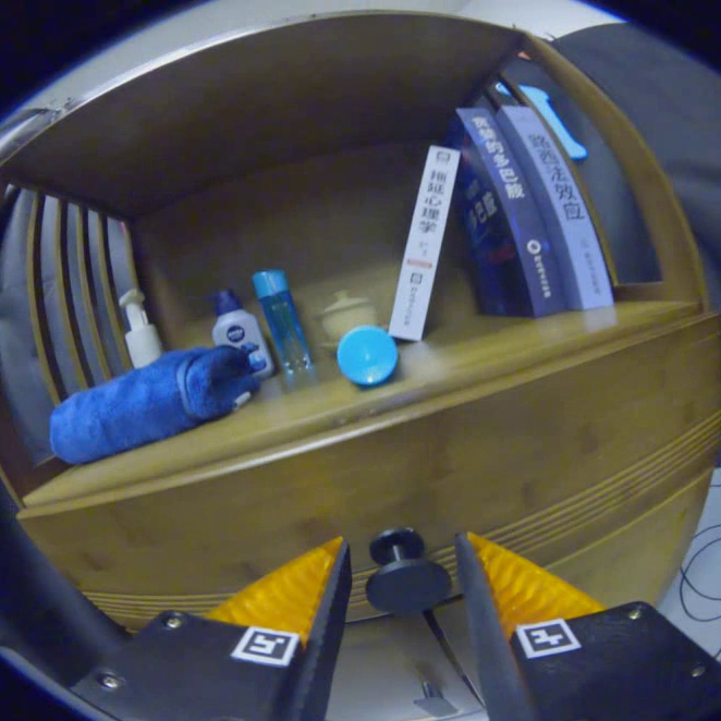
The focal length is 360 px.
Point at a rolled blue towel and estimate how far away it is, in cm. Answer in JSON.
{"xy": [149, 401], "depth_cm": 19.6}
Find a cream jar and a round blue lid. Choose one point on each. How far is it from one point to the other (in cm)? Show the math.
Cream jar: pixel (346, 316), depth ≈ 38.0 cm
Round blue lid: pixel (366, 355), depth ≈ 17.8 cm
Offset in the image plane ≈ 9.5 cm
Depth offset = 38.0 − 17.8 = 20.2 cm
Total distance = √(offset in the image plane² + depth offset²) = √(9.5² + 20.2²) = 22.3 cm
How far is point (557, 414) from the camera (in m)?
0.173
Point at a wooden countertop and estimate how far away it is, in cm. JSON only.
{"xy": [481, 365], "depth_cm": 17.4}
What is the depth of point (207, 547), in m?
0.152
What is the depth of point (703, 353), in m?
0.190
